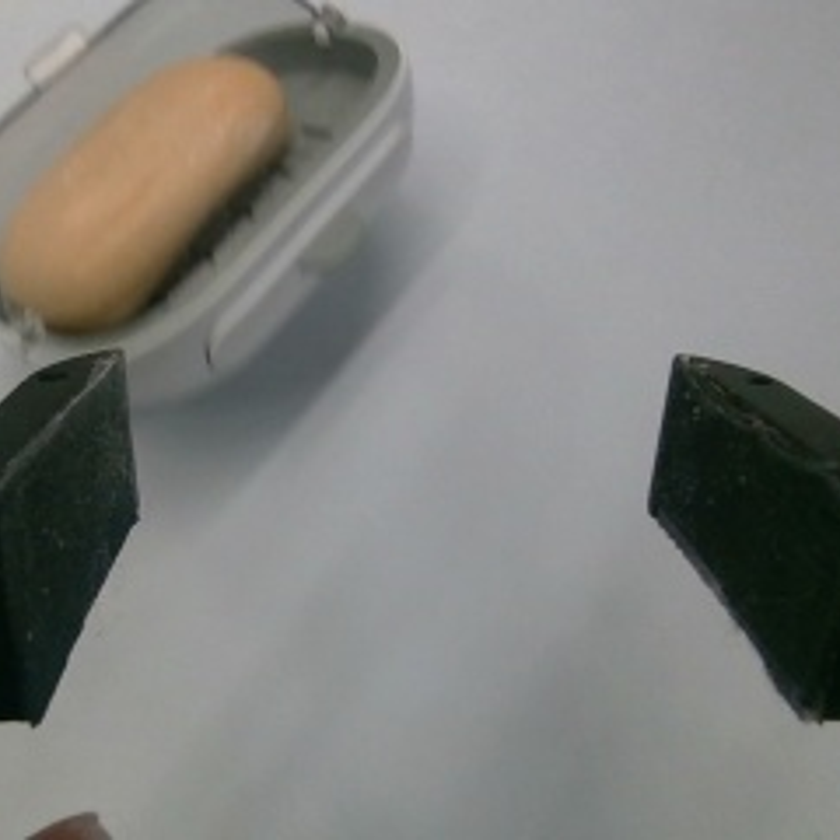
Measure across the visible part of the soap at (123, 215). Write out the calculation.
Real size ≈ 8.7 cm
Endpoints: (22, 317), (267, 72)
Size in the image = √((267 - 22)² + (317 - 72)²) = 346 px
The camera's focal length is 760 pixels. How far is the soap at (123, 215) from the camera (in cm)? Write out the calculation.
Distance from the camera = focal length × real size / size in the image = 760 × 8.7 / 346 = 19.1 cm
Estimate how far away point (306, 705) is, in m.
0.20
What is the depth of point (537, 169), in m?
0.26
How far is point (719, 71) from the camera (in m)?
0.27
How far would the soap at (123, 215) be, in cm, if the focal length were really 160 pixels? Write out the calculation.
Distance from the camera = focal length × real size / size in the image = 160 × 8.7 / 346 = 4.0 cm
